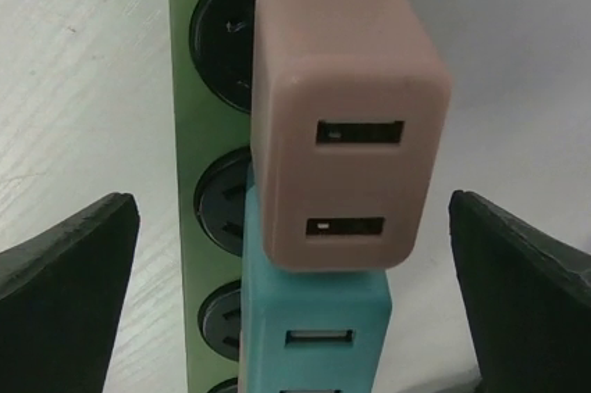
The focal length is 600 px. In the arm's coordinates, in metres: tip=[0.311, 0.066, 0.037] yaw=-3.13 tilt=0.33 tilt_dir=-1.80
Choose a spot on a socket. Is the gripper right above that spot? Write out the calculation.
Socket: at (219, 196)
Where the gripper would land: (289, 202)
Offset right in the picture ≈ -0.018 m
Offset up in the picture ≈ 0.001 m
Picture right, in the arm's axes = (cos(yaw), sin(yaw)) = (cos(-3.13), sin(-3.13)) = (-1.000, -0.012)
Picture up, in the arm's axes = (-sin(yaw), cos(yaw)) = (0.012, -1.000)
Move = offset right × picture right + offset up × picture up = -0.018 × (-1.000, -0.012) + 0.001 × (0.012, -1.000) = (0.018, -0.001) m
Goal = tip + move = (0.311, 0.066) + (0.018, -0.001) = (0.329, 0.065) m
Length of the move = √(0.018² + (-0.001)²) = 0.018 m
Lined up (within 0.02 m)? 0.018 < 0.02, so yes
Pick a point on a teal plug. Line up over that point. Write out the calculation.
Teal plug: at (313, 313)
Where the gripper would land: (289, 202)
Offset right in the picture ≈ 0.001 m
Offset up in the picture ≈ 0.011 m, after correcting for the viewing angle (in raw pixels, the point is below the landing spot)
Picture right, in the arm's axes = (cos(yaw), sin(yaw)) = (cos(-3.13), sin(-3.13)) = (-1.000, -0.012)
Picture up, in the arm's axes = (-sin(yaw), cos(yaw)) = (0.012, -1.000)
Move = offset right × picture right + offset up × picture up = 0.001 × (-1.000, -0.012) + 0.011 × (0.012, -1.000) = (-0.001, -0.011) m
Goal = tip + move = (0.311, 0.066) + (-0.001, -0.011) = (0.310, 0.055) m
Length of the move = √((-0.001)² + (-0.011)²) = 0.011 m
Already lined up (within 0.02 m)? 0.011 < 0.02, so yes
